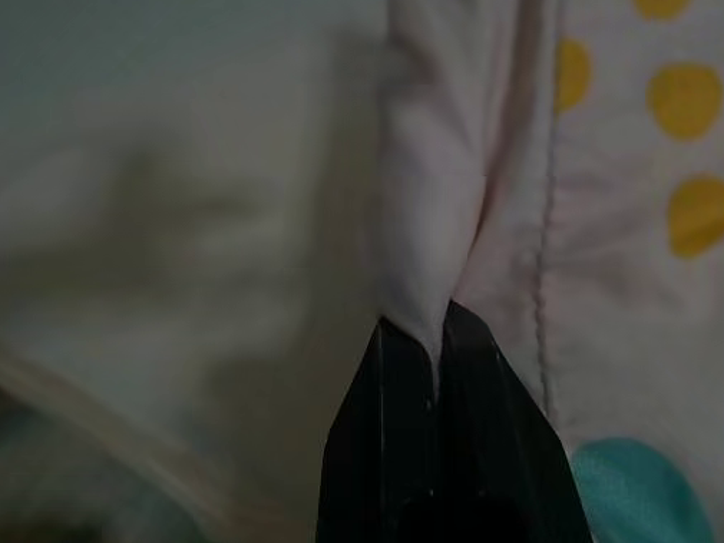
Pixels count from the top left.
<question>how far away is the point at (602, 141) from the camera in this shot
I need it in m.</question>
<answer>~0.118 m</answer>
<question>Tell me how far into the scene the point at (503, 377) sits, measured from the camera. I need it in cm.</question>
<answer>~8.0 cm</answer>
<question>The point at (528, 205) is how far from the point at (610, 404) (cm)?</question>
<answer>~4.0 cm</answer>
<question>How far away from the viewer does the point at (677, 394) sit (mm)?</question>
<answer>~113 mm</answer>
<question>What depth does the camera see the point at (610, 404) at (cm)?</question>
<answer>~10.9 cm</answer>
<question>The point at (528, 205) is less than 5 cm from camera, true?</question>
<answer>Nope</answer>
